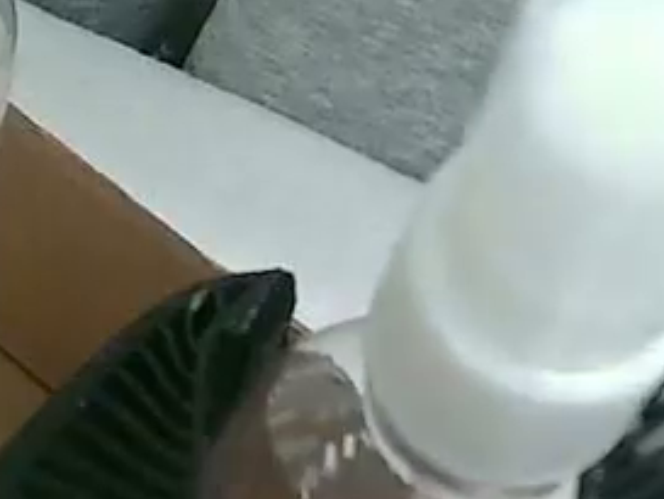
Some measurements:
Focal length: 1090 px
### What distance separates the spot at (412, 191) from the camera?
29.4 cm

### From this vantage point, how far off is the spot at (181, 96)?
29.7 cm

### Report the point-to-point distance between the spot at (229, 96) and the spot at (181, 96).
1.3 cm

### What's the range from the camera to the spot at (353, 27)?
27.5 cm

